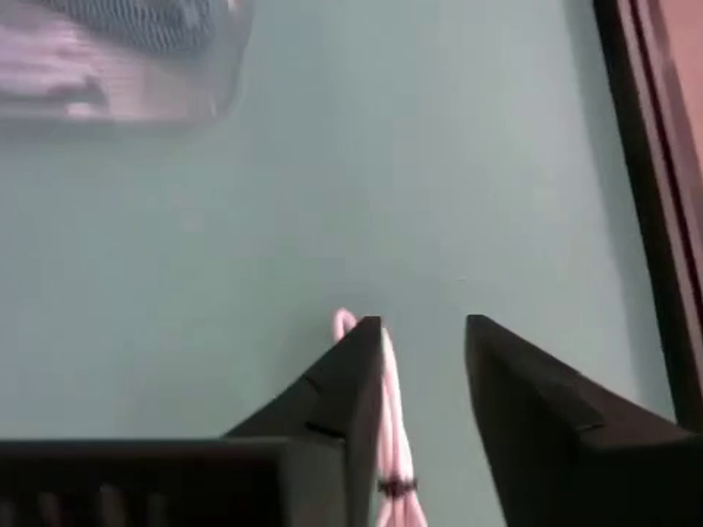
**Question:** So how far is the spot at (x=145, y=346) from the spot at (x=694, y=385)? (Unit: millimetres) Format: JSON
**Answer:** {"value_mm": 269}

**Question:** Looking at this photo, what's the depth of the spot at (x=456, y=395)? (Unit: millimetres) Format: JSON
**Answer:** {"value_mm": 203}

**Question:** I need to know which is nearer the camera, the spot at (x=599, y=464) or the spot at (x=387, y=233). Format: JSON
**Answer:** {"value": "spot at (x=599, y=464)"}

**Question:** what is distance of the spot at (x=494, y=394) to the camera
(Unit: millimetres) Format: JSON
**Answer:** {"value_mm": 81}

**Question:** Could you check which is nearer to the camera, the spot at (x=289, y=341) or the spot at (x=694, y=385)? Format: JSON
**Answer:** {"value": "spot at (x=289, y=341)"}

**Question:** distance camera the spot at (x=145, y=346)
(Unit: millimetres) Format: JSON
**Answer:** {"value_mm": 178}

